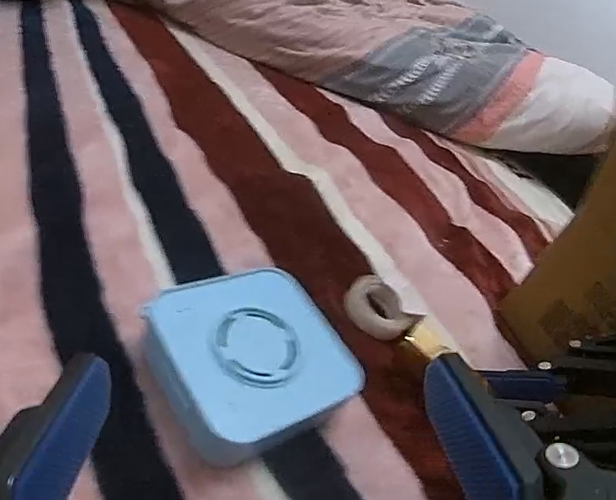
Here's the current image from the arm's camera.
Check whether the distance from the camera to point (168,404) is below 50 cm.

Yes.

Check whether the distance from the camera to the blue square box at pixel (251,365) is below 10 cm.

No.

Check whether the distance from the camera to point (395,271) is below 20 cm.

No.

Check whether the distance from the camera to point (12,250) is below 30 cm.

Yes.

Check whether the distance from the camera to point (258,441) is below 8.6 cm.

No.

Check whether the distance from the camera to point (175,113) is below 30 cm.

No.

